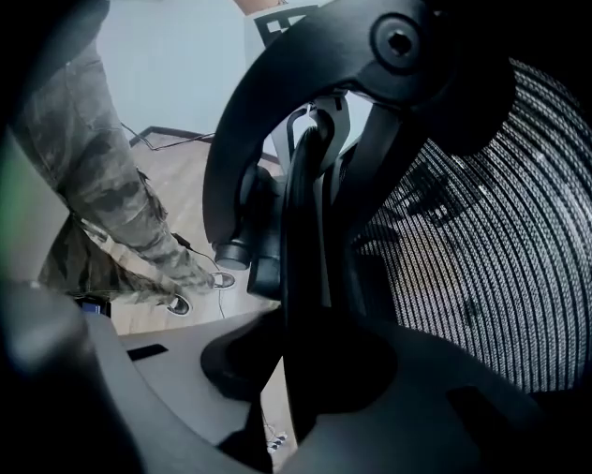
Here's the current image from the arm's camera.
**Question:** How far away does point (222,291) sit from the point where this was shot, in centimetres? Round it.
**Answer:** 80 cm

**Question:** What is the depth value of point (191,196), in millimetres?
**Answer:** 1019 mm

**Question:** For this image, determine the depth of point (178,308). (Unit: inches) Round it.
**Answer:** 24 in

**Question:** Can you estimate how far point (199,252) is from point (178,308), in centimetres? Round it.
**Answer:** 38 cm

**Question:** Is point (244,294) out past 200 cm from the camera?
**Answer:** no

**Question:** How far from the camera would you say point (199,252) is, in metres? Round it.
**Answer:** 0.85 m

